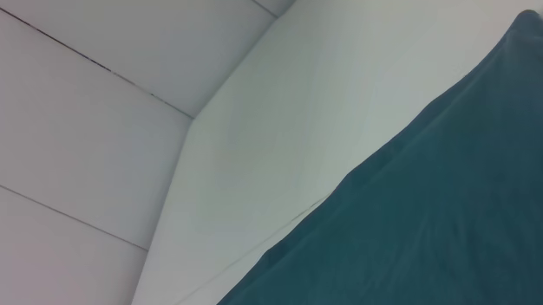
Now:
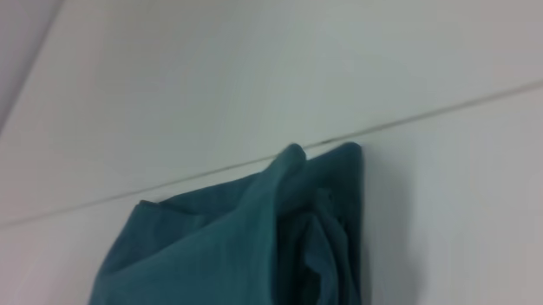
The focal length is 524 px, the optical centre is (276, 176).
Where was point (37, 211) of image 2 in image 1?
[178, 298]
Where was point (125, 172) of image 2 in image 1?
[238, 242]
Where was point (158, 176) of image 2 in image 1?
[261, 234]
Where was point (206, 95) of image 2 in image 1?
[291, 159]
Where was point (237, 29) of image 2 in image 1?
[308, 101]
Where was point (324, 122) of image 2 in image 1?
[380, 139]
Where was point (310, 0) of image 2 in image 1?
[359, 56]
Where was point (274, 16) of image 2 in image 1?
[334, 80]
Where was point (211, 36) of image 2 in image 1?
[290, 115]
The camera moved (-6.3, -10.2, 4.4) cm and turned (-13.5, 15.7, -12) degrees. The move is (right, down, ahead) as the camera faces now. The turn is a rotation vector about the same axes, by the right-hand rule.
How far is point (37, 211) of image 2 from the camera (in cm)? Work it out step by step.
Same point in image 1: (178, 298)
Lens distortion: small
With the camera's turn undone = (178, 298) rotated by (13.5, -15.7, 12) degrees = (9, 138)
Parallax in y = 138 - 211 = -73 px
Pixels from centre = 138 - 176 = -38 px
Depth = (focal length × move down - pixels from centre × move ahead) / parallax = (524 × (-10.2) - (-38) × 4.4) / (-73) = (-5344.8 - (-167.2)) / (-73) = -5177.6 / (-73) = 70.9 cm
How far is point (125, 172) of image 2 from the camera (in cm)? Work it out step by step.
Same point in image 1: (238, 242)
Lens distortion: small
With the camera's turn undone = (238, 242) rotated by (13.5, -15.7, 12) degrees = (87, 92)
Parallax in y = 92 - 172 = -80 px
Pixels from centre = 92 - 176 = -84 px
Depth = (focal length × move down - pixels from centre × move ahead) / parallax = (524 × (-10.2) - (-84) × 4.4) / (-80) = (-5344.8 - (-369.6)) / (-80) = -4975.2 / (-80) = 62.2 cm
